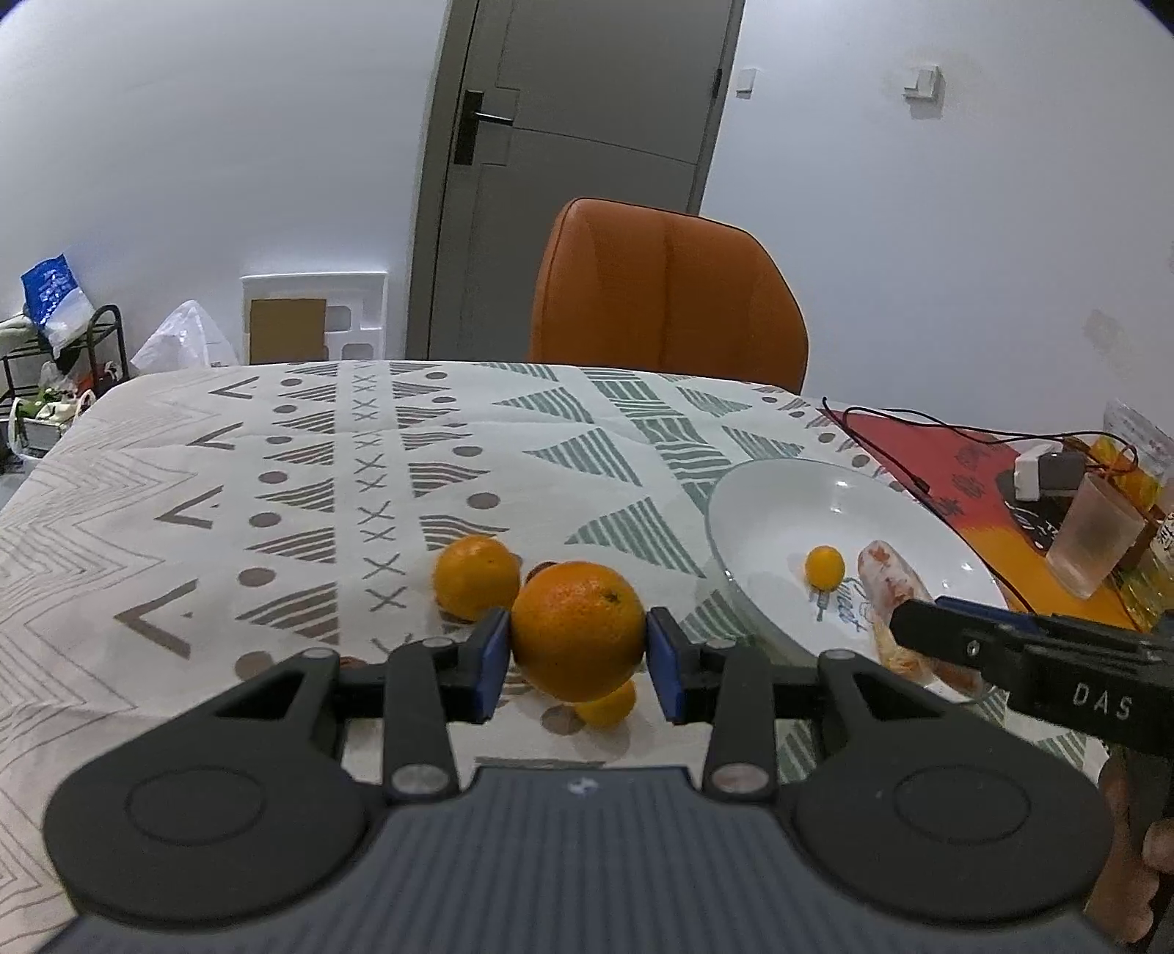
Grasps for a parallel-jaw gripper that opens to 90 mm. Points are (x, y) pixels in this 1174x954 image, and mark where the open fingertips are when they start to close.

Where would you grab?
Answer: [[806, 547], [839, 604]]

